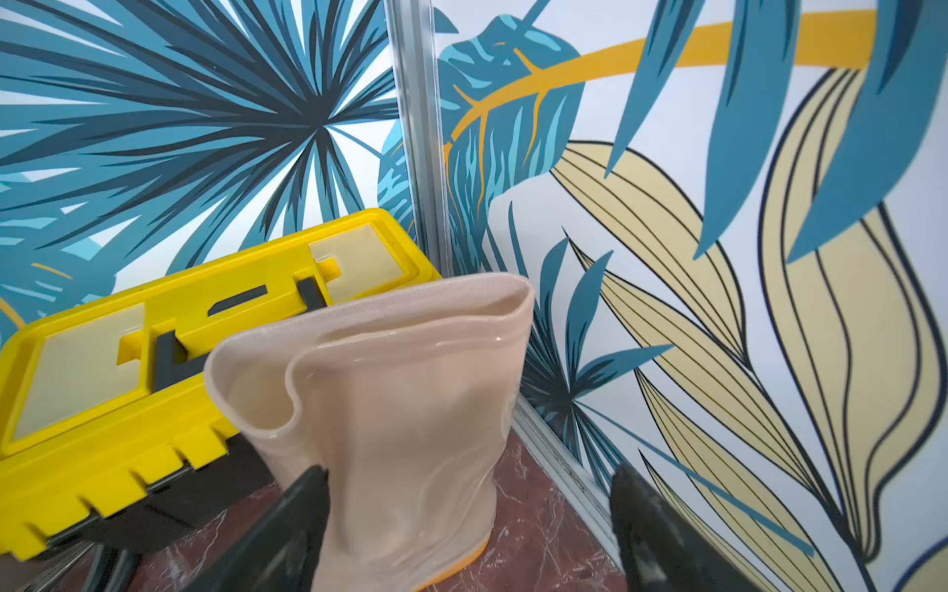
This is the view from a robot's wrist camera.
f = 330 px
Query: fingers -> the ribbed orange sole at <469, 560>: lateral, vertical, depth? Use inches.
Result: right 0.0 inches, down 9.9 inches, forward 4.2 inches
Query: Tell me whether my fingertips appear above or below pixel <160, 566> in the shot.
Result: above
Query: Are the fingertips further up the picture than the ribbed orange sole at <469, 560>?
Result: yes
